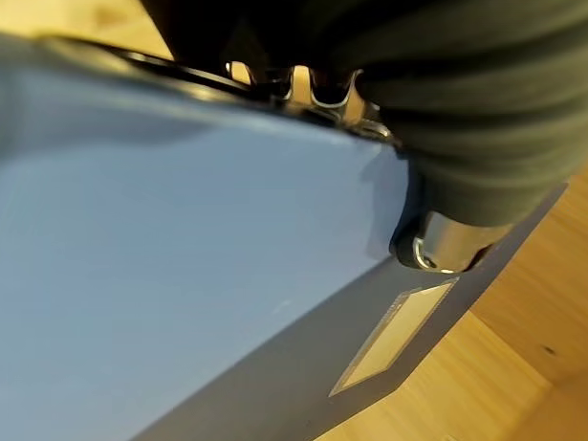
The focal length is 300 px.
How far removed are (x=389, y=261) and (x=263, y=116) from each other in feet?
0.233

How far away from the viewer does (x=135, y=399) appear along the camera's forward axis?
0.253ft

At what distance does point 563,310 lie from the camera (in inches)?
12.72

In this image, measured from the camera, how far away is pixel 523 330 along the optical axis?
37.7 cm

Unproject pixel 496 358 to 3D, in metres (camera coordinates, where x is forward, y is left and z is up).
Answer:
(0.402, -0.283, -0.193)

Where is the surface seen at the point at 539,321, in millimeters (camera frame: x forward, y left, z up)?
(354, -302, -125)

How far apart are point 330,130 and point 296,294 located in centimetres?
4.8

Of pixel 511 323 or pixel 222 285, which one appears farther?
pixel 511 323

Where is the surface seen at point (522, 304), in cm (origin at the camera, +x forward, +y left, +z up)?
(36.1, -28.4, -10.5)

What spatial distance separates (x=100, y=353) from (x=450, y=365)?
45.9cm

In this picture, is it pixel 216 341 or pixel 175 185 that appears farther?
pixel 216 341

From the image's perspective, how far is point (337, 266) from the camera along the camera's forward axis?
9.1cm

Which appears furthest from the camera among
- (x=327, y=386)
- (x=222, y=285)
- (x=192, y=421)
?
(x=327, y=386)

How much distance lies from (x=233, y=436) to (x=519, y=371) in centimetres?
44.0

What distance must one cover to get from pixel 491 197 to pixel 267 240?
52 mm

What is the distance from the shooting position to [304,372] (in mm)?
122

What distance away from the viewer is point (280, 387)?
118mm

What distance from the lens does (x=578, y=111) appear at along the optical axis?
0.047m

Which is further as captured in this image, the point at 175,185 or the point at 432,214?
the point at 432,214

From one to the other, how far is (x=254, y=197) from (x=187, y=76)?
0.079ft

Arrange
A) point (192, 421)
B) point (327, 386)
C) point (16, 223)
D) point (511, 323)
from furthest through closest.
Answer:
point (511, 323) → point (327, 386) → point (192, 421) → point (16, 223)

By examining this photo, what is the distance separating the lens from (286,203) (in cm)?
6.8

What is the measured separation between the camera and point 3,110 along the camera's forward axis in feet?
0.125
